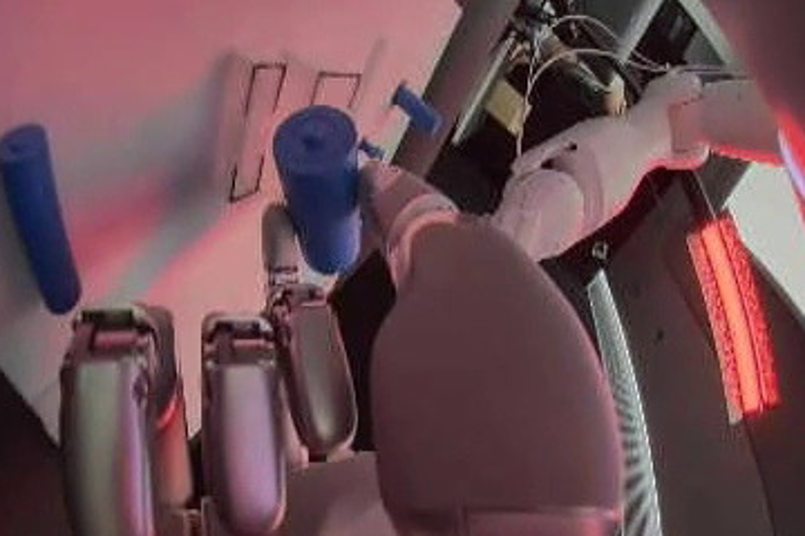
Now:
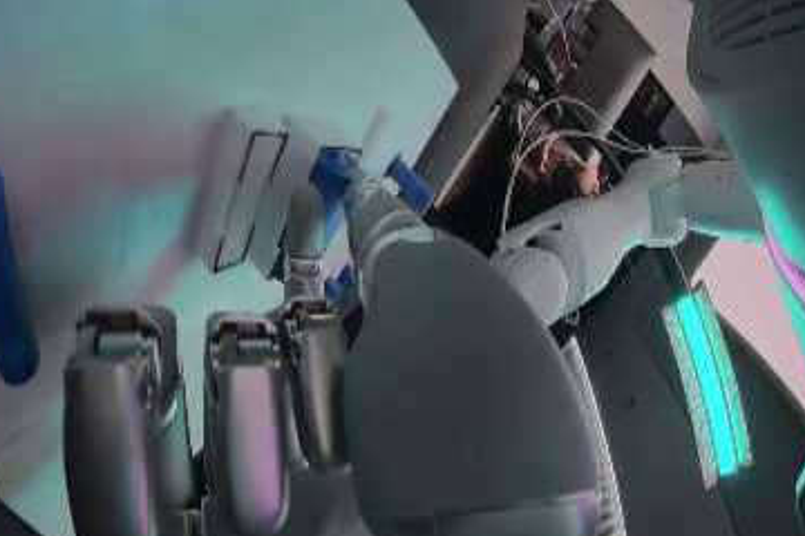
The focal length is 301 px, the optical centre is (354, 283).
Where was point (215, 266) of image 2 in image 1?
[231, 197]
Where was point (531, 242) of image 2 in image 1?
[546, 164]
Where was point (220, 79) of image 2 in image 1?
[219, 24]
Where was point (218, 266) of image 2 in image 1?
[233, 197]
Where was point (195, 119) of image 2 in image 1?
[201, 63]
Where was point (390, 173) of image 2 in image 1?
[396, 101]
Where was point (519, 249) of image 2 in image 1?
[535, 171]
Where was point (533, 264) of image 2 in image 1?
[548, 186]
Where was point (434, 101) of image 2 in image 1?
[438, 29]
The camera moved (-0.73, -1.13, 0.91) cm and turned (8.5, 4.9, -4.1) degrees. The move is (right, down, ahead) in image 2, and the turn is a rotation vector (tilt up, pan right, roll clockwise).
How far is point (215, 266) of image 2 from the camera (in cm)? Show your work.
Same point in image 1: (231, 197)
Lens distortion: too large to triangulate
Estimated depth ≈ 11.8 cm
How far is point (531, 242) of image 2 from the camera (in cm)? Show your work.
Same point in image 1: (546, 164)
Lens distortion: too large to triangulate
Estimated depth ≈ 34.3 cm
